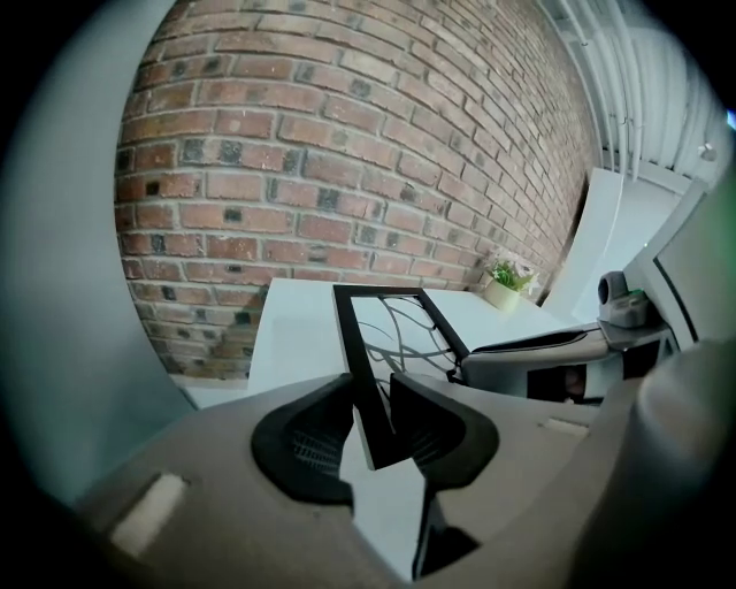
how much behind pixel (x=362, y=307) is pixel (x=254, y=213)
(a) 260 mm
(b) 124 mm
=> b
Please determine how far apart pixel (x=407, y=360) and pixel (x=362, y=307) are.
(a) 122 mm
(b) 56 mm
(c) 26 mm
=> b
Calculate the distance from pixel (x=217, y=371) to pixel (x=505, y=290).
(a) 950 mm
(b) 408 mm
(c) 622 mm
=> a
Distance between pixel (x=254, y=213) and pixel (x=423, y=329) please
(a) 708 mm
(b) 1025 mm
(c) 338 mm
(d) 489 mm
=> c
